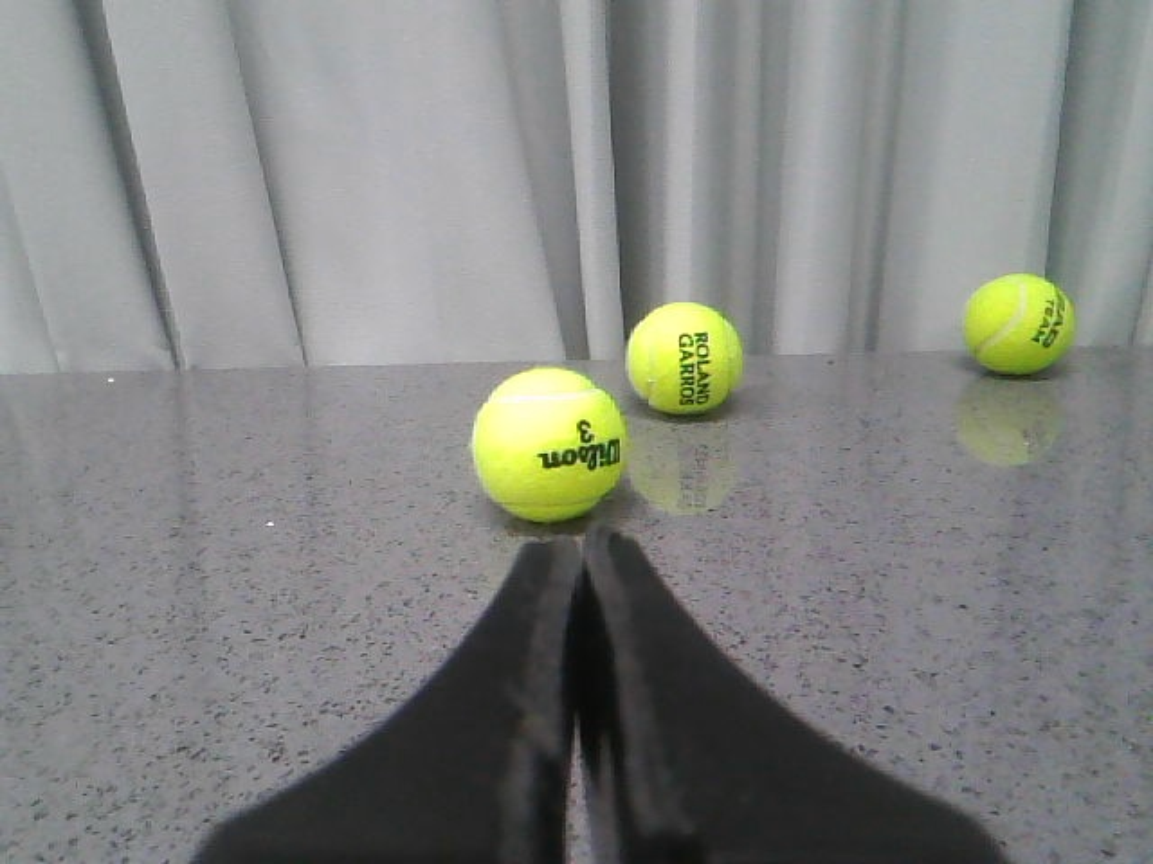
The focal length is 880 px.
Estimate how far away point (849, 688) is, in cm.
27.5
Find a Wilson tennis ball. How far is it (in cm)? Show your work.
Position in the image: (550, 436)
Edge pixels: (471, 444), (626, 444)
Size in the image = 626 − 471 = 155 px
Actual size ≈ 6.7 cm
Distance from the camera = focal length × actual size ÷ size in the image = 880 × 6.7 ÷ 155 = 38.0 cm
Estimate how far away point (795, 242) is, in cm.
64.1
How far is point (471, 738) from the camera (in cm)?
7.0
